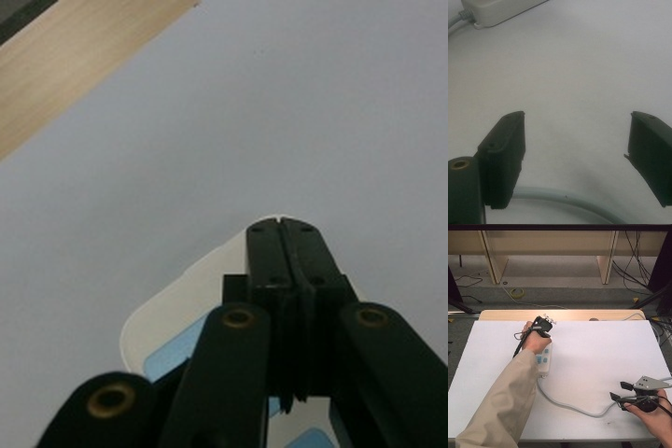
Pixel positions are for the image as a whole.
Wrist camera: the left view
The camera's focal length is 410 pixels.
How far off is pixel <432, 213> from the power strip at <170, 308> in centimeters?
10.2 centimeters
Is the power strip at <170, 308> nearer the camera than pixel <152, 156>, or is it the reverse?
the power strip at <170, 308>
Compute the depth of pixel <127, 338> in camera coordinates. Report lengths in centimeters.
13.0 centimeters
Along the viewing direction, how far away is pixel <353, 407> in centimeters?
6.7 centimeters
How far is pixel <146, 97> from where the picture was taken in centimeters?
19.8 centimeters
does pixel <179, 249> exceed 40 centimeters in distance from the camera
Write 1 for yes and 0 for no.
0
